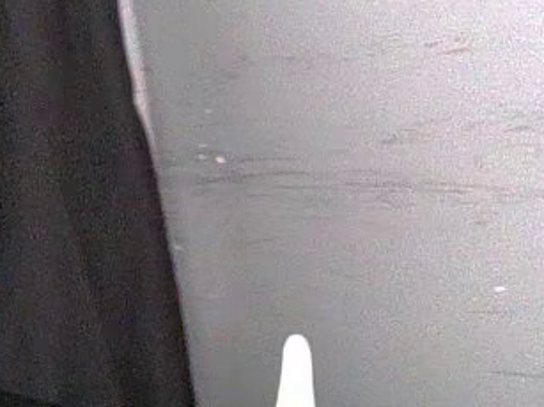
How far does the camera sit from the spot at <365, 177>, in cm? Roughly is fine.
~74 cm.
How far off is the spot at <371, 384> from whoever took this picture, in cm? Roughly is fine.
~79 cm.
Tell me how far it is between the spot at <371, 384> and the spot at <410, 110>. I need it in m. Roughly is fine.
~0.31 m.
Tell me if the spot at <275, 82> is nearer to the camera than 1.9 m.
Yes.
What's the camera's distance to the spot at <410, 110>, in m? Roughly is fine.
~0.70 m.
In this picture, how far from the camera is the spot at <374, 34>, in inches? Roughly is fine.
~27 in.
